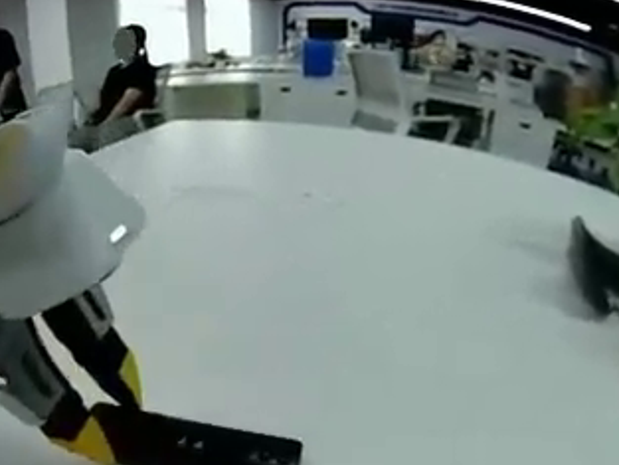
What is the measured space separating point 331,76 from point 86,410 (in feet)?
10.406

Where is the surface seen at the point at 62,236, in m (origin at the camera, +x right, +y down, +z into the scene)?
(-0.092, -0.004, 0.138)

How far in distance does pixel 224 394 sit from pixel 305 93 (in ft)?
8.448

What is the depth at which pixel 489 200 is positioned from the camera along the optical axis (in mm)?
684

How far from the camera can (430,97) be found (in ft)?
8.287

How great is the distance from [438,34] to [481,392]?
5598 mm

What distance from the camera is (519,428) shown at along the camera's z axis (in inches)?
10.00

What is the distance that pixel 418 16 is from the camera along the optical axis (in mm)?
4923

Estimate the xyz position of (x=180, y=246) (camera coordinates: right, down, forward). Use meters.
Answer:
(-0.155, 0.013, 0.492)

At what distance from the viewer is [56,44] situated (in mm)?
2762

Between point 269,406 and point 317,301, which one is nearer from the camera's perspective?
point 269,406

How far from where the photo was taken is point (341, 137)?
1034 mm

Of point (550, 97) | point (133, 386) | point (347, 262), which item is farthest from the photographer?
point (550, 97)

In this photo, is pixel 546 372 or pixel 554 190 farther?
pixel 554 190

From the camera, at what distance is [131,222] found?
0.570ft

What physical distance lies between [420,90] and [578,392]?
2.564 meters

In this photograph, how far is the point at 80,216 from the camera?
0.145 metres

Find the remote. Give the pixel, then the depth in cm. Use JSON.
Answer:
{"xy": [194, 450], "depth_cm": 21.7}
